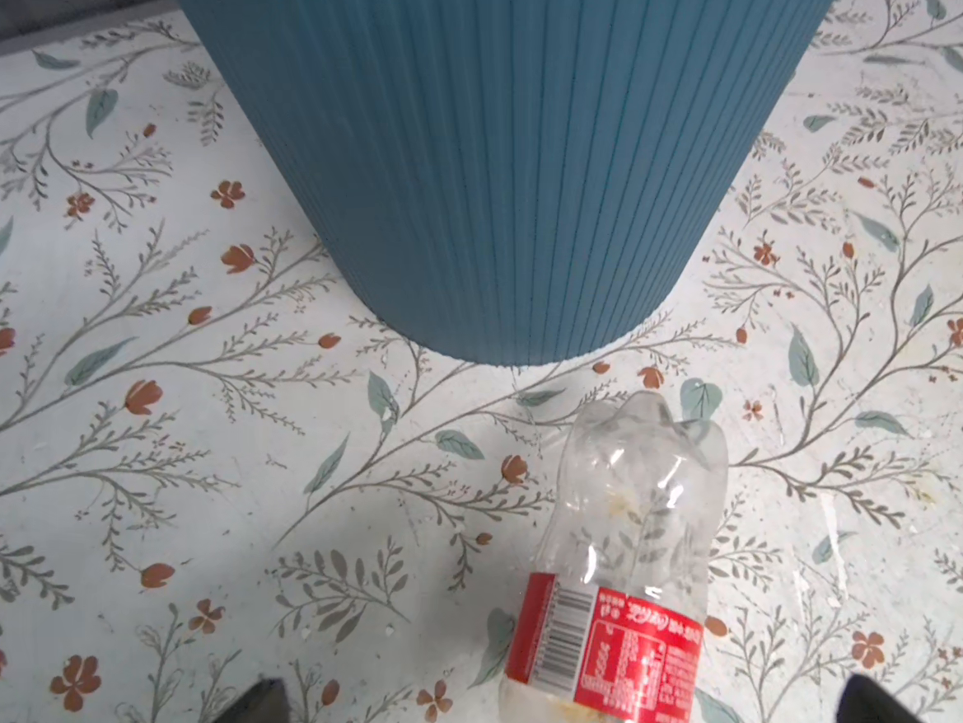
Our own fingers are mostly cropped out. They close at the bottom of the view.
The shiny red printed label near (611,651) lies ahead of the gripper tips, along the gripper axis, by 0.051m.
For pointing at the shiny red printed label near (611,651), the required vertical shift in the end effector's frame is down.
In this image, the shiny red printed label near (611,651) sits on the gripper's right.
